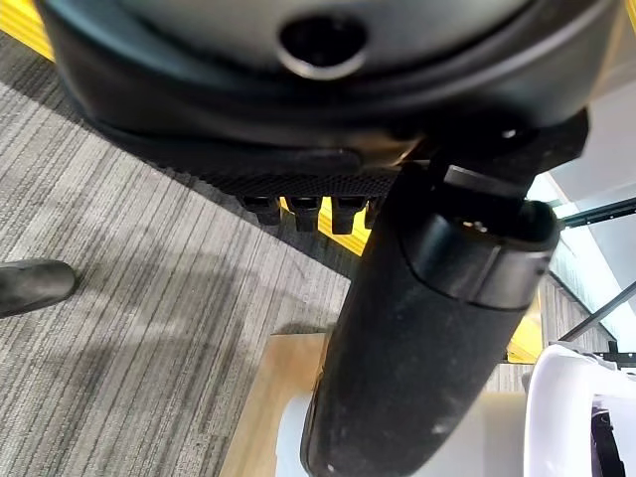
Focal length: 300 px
* **camera-to-spot at (588, 42) distance:** 4.0 centimetres.
* **measured depth of the spot at (137, 168):** 49.6 centimetres.
* **true distance the spot at (588, 42) to the spot at (137, 168):** 58.8 centimetres.
